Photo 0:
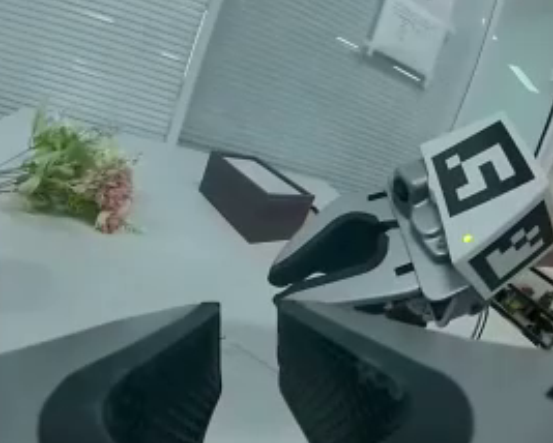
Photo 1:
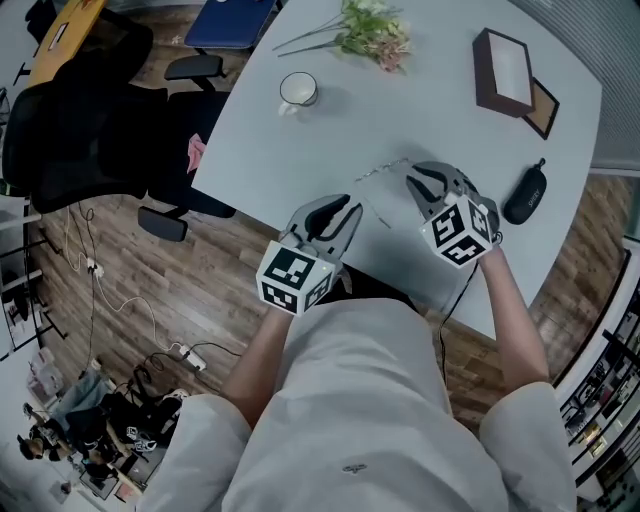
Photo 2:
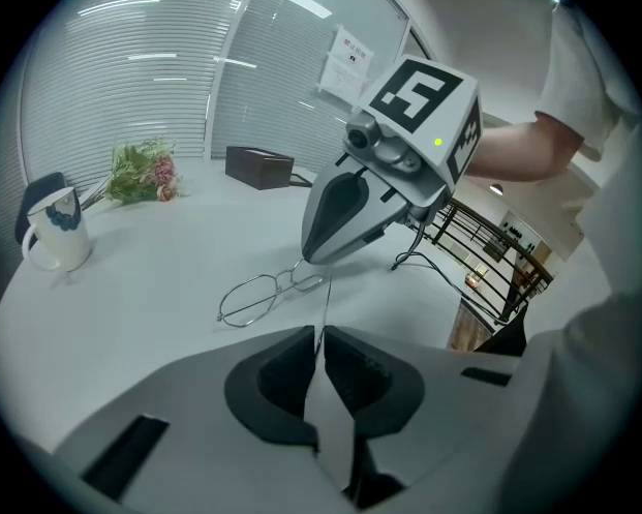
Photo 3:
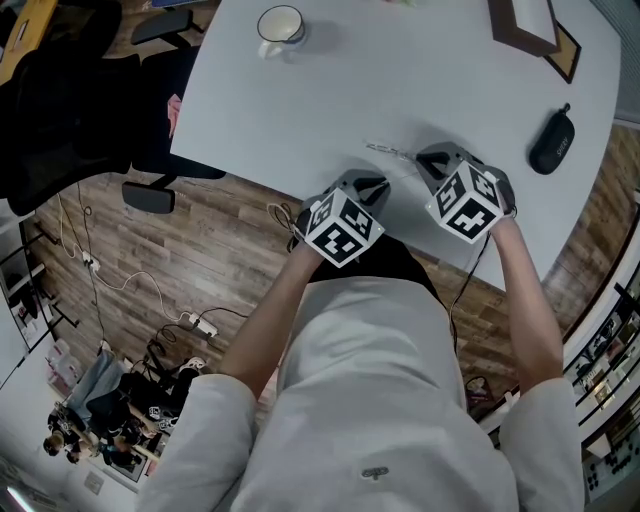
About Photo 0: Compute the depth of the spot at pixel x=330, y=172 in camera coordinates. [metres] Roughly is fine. 1.15 meters
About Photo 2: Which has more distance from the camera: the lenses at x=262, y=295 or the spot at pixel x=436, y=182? The lenses at x=262, y=295
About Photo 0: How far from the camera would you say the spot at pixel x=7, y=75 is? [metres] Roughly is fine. 0.63 meters
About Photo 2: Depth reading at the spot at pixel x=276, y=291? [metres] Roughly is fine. 0.17 meters
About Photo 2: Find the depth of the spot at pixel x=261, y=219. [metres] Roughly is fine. 0.28 meters
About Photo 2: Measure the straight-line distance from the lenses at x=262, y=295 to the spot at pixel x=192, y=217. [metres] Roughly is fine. 0.20 meters
